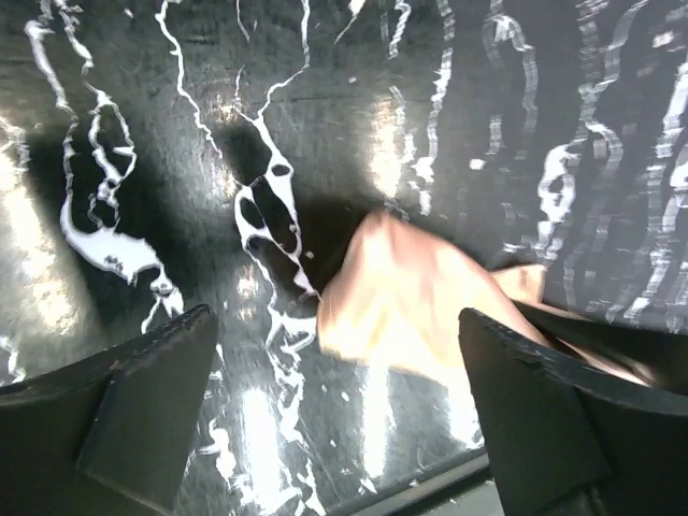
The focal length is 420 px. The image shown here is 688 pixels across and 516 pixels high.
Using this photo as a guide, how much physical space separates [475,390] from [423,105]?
115mm

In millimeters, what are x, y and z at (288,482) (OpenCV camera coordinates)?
(-30, 117, 221)

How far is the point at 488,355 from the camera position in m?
0.12

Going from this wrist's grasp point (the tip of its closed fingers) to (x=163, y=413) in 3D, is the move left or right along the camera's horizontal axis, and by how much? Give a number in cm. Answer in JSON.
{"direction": "left", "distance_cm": 4.3}

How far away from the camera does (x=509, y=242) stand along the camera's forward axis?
230mm

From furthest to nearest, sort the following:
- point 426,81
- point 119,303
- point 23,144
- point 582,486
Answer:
point 426,81 → point 119,303 → point 23,144 → point 582,486

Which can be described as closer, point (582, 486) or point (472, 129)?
point (582, 486)

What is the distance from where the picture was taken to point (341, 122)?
0.16 m

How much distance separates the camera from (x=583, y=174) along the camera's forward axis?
238 millimetres

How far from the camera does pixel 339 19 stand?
0.15 m

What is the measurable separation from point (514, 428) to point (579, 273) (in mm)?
203

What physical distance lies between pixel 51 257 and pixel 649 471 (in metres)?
0.16

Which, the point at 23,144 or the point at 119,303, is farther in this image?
the point at 119,303

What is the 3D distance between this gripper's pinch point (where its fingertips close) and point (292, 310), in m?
0.04

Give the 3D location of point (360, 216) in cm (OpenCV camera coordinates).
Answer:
(0.7, -2.0, 18.2)

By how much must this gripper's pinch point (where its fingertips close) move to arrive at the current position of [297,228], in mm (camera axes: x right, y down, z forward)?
(-18, -33, 21)

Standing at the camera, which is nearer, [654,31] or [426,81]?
[426,81]

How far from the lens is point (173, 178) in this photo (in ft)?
0.47

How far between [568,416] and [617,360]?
106 millimetres

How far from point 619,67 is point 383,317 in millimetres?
185

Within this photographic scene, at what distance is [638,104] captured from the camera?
9.35 inches

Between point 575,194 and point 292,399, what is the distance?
0.19 metres

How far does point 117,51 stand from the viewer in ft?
0.41

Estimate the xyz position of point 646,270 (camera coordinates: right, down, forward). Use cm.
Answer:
(22.4, 0.6, 30.9)

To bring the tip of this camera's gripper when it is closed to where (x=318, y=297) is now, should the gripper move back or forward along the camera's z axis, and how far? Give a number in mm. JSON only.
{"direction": "forward", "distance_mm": 38}

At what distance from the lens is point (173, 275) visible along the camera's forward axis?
155mm

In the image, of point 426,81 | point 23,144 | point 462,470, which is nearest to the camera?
point 23,144
